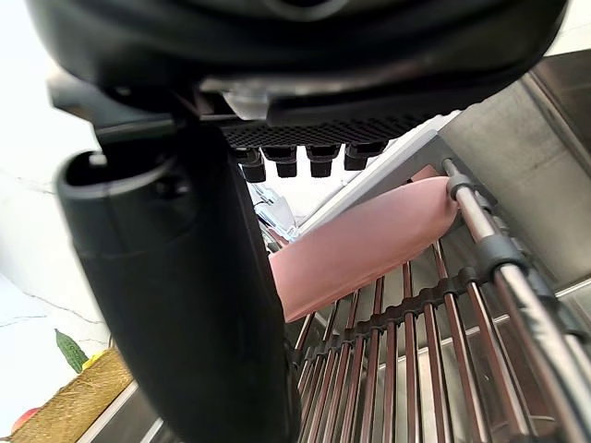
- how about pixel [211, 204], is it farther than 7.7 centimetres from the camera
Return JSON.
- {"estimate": false}
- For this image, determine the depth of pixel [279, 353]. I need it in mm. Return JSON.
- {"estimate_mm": 77}
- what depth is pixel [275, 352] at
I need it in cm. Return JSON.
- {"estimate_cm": 7.6}
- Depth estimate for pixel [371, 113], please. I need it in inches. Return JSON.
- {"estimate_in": 2.4}
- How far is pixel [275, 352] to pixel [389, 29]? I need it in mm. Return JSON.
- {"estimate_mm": 75}
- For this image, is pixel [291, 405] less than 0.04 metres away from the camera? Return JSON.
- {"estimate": false}
